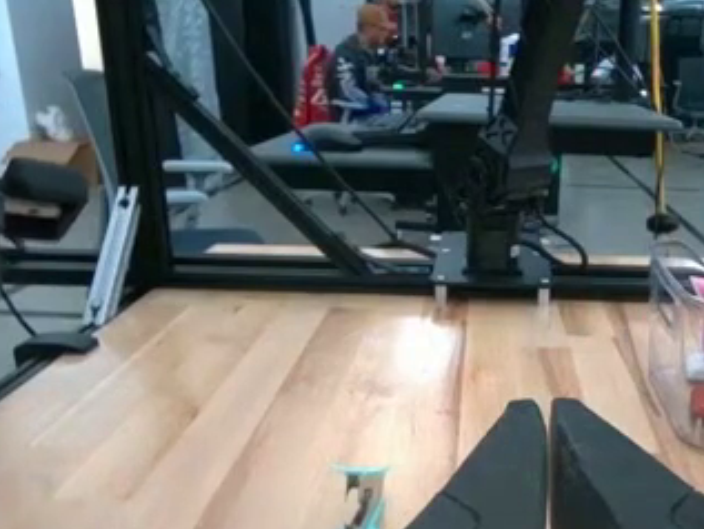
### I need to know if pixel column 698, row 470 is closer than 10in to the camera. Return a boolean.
false

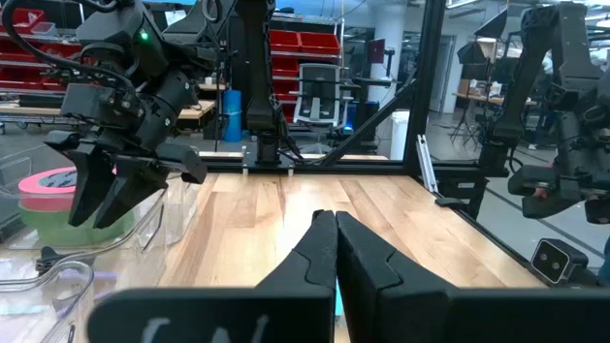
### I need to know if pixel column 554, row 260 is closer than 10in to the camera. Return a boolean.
false

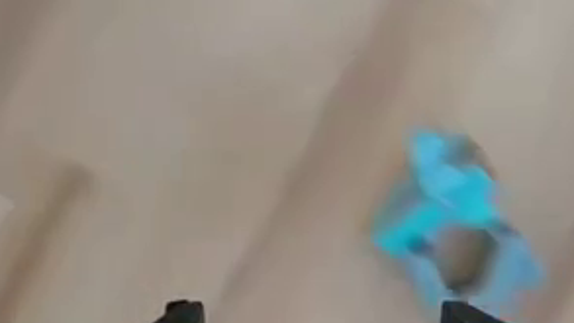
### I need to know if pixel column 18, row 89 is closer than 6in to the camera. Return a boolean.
false

